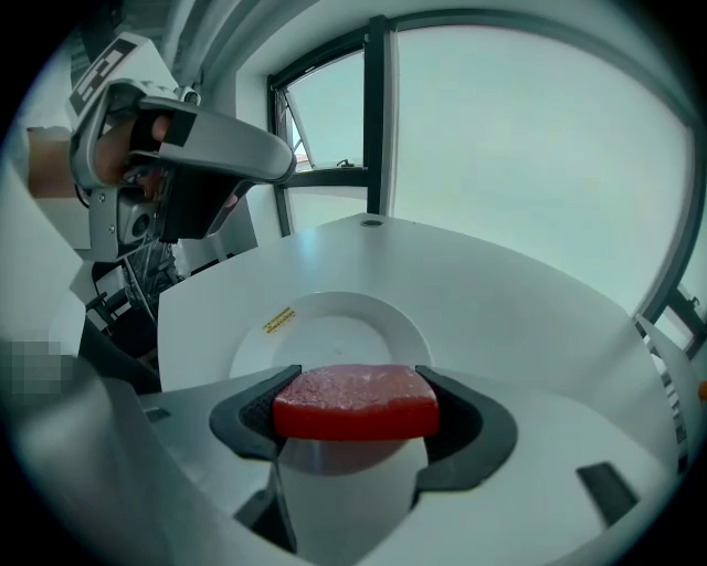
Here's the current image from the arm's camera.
How far does the yellow sticker seen at [276, 320] lie from the point of view of this shot? Round it. 15 cm
Distance of the white plate seen at [330, 331] from the lens? Round it. 15 cm
Which is nearest the camera out of pixel [460, 163] and pixel [208, 358]? Pixel [208, 358]
Quick one: depth of pixel [447, 248]? Round it. 31 cm
how much further is pixel [245, 243] than pixel [331, 181] from the cam
Round it. 51 cm
Please tell me the depth of pixel [218, 322] as seen from the camera. Round it. 15 cm
